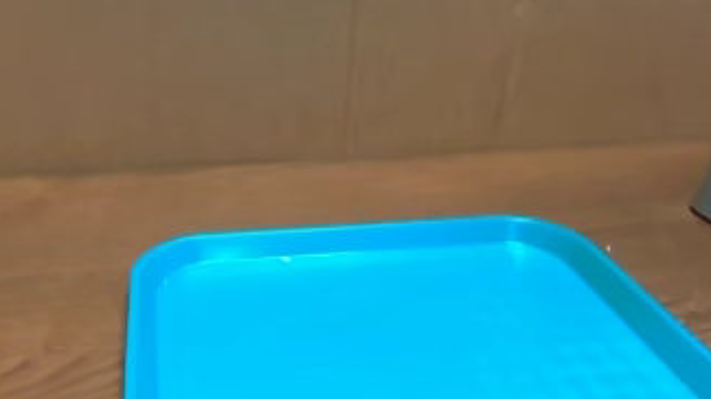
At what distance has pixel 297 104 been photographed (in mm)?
619

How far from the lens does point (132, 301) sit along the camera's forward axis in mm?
393

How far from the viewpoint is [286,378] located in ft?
1.208

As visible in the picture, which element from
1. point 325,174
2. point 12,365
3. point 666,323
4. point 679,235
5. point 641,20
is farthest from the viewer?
point 641,20

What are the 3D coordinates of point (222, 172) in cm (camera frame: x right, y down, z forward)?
(-11.5, -2.3, 60.9)

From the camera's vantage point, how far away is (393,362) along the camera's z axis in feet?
1.274

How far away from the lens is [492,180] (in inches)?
24.68

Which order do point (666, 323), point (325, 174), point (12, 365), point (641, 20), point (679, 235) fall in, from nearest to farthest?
1. point (12, 365)
2. point (666, 323)
3. point (679, 235)
4. point (325, 174)
5. point (641, 20)

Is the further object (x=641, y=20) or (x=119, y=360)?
(x=641, y=20)

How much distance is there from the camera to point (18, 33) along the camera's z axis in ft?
1.737

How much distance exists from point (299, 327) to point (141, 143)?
266 millimetres

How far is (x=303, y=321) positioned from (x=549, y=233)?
19.6cm

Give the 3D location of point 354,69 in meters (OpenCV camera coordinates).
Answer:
(-0.003, -0.110, 0.620)

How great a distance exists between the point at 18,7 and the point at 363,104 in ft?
0.952

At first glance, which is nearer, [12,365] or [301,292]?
[12,365]

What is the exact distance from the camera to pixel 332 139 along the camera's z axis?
2.105ft

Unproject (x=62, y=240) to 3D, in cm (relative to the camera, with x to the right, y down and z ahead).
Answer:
(-20.7, 2.8, 48.3)

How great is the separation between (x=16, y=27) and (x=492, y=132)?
421 millimetres

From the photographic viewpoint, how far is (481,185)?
24.42 inches

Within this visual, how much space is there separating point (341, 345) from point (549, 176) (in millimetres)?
317

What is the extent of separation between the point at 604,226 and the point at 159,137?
36.1 centimetres

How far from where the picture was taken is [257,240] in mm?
476

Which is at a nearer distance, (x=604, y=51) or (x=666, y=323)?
(x=666, y=323)
